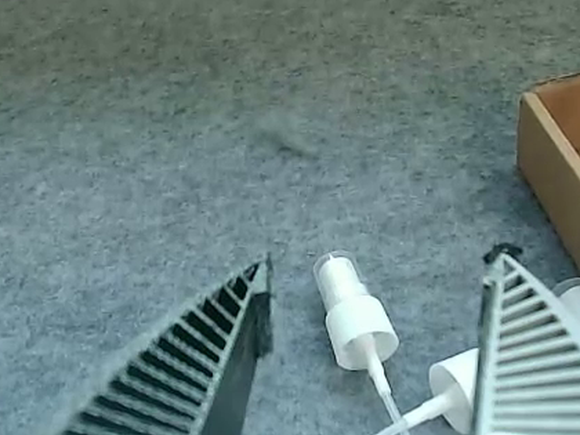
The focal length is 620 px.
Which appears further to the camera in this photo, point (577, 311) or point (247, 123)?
point (247, 123)

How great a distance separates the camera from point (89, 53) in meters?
0.397

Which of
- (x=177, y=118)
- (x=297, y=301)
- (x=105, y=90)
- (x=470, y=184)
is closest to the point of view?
(x=297, y=301)

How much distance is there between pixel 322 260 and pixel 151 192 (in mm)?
98

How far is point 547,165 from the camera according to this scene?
0.245m

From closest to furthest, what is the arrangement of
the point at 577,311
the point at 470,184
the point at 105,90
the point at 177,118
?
the point at 577,311 < the point at 470,184 < the point at 177,118 < the point at 105,90

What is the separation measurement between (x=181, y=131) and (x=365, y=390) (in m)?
0.174

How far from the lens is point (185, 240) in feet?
0.920

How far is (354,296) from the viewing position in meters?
0.227

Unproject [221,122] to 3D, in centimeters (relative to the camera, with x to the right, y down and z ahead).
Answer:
(-3.7, -5.1, 33.2)

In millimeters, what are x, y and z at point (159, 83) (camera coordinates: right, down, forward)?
(-77, -79, 364)

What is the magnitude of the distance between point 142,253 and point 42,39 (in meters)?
0.218

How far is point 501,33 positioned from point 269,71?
0.134m

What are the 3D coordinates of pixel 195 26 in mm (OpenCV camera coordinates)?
(-62, -124, 400)

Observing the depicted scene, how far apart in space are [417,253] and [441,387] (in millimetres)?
66

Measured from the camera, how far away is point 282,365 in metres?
0.234

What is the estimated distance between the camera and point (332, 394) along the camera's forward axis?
22.4 centimetres

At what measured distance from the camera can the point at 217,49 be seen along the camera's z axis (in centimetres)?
38.0

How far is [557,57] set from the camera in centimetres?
33.0

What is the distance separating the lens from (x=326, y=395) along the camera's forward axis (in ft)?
0.734

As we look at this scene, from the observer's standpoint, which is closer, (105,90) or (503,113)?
(503,113)

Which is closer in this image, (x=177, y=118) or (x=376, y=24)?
(x=177, y=118)

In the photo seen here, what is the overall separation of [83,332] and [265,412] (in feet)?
0.278
